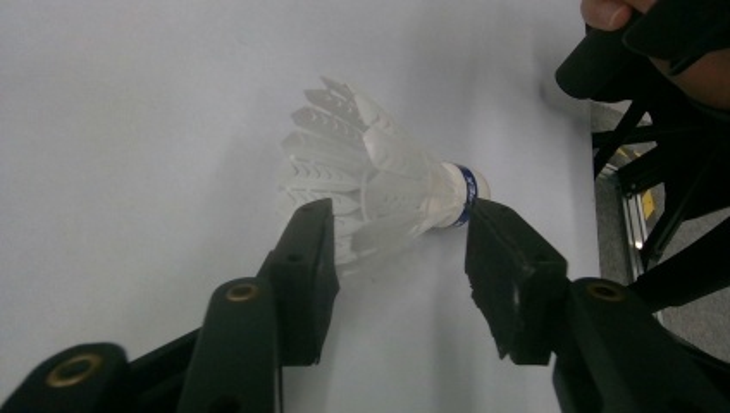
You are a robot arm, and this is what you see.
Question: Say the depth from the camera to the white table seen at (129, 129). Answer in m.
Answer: about 0.137 metres

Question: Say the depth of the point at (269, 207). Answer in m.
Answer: about 0.140 metres

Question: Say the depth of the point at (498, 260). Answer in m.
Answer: about 0.083 metres

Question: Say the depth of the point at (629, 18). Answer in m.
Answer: about 0.164 metres

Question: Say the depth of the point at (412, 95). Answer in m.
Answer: about 0.190 metres

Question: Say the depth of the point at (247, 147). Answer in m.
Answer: about 0.149 metres

